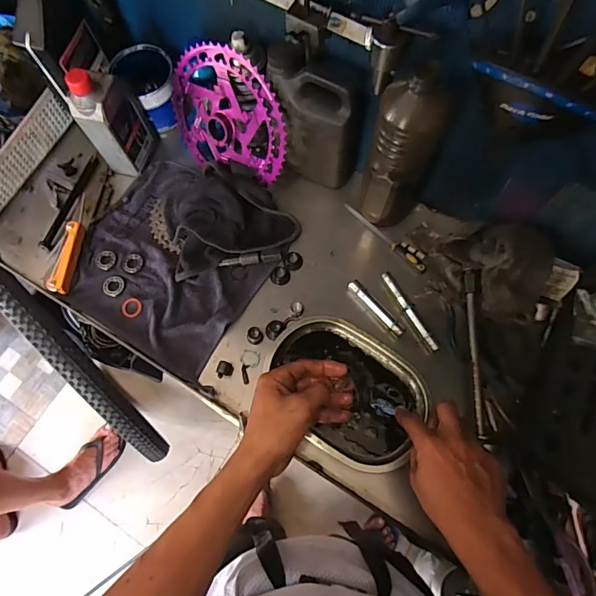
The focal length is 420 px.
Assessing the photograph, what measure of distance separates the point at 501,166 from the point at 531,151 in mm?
44

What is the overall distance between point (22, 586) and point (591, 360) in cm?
168.8

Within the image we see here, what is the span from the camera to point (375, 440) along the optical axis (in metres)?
0.547

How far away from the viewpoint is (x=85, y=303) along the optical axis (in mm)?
621

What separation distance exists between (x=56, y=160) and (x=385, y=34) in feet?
1.879

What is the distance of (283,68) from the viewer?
524mm

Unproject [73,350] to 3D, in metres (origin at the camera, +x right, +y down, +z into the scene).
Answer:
(-0.419, 0.099, 0.794)

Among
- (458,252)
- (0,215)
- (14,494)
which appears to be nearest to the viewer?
(458,252)

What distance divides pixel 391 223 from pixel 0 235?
62.5 centimetres

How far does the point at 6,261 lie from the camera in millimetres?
660

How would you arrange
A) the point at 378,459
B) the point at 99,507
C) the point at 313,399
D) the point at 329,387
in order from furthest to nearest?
the point at 99,507
the point at 378,459
the point at 329,387
the point at 313,399

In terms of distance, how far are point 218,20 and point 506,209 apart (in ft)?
1.557

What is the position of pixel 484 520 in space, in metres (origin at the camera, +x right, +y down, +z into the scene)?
(0.174, 0.207, 0.397)

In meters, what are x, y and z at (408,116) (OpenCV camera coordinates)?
(0.119, -0.194, 0.455)

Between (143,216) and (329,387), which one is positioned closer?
(329,387)

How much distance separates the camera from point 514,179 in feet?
1.775

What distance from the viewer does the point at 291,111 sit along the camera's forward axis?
1.837 feet

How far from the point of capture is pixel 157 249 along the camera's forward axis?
643 millimetres

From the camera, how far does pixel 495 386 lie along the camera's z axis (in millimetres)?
583

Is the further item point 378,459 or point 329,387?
point 378,459

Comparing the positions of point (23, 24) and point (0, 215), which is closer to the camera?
point (23, 24)

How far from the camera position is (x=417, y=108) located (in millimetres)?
446

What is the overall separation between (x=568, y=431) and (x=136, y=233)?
641mm
